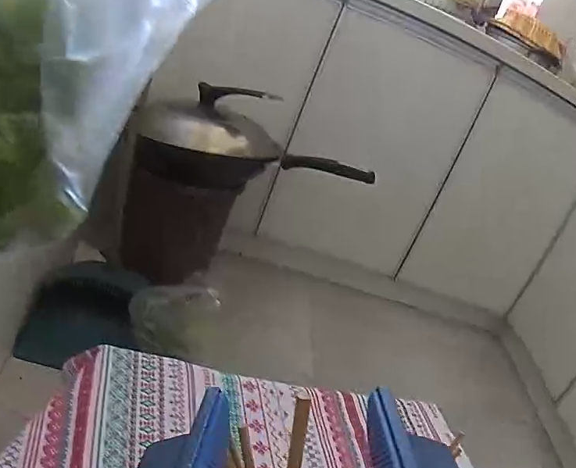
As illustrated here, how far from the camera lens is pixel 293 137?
1.14 metres

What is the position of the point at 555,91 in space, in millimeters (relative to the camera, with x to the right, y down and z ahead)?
(665, -376, 1048)

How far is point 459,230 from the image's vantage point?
124.0 cm

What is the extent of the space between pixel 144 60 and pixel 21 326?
2.601 ft

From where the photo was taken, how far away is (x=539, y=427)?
106.7 cm

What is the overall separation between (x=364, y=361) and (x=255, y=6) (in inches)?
33.67

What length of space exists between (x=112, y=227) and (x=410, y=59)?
77.6cm

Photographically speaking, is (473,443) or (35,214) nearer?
(35,214)

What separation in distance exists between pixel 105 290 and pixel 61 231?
763mm

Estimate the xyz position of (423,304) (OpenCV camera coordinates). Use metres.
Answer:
(0.396, 0.201, 1.356)

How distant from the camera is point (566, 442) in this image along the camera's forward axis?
94.7 cm

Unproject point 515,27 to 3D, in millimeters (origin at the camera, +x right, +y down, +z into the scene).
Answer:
(639, -608, 1185)

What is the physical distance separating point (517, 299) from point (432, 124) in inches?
24.46

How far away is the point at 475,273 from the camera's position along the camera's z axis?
1.30 metres

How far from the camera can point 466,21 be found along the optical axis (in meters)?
1.34

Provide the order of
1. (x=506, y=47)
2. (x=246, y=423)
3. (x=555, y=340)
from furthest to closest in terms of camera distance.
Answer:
(x=555, y=340) > (x=506, y=47) > (x=246, y=423)

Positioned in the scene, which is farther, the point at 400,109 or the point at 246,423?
the point at 400,109

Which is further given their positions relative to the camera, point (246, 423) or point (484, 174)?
point (484, 174)

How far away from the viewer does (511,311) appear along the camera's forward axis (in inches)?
53.24

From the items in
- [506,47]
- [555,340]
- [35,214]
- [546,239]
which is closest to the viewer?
[35,214]

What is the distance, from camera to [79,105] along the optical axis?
5.37 inches

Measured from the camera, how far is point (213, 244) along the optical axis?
102.5 centimetres

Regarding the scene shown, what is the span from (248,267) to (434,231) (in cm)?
50.3
